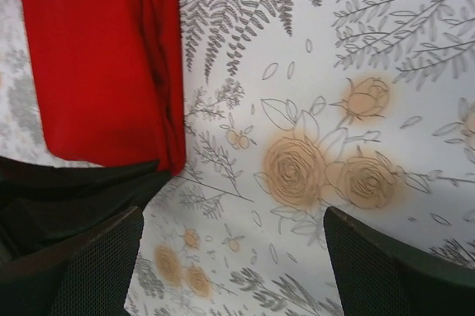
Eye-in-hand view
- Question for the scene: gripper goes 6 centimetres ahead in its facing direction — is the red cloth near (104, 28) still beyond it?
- yep
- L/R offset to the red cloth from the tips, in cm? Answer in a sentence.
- The off-center distance of the red cloth from the gripper centerline is 9.4 centimetres to the left.
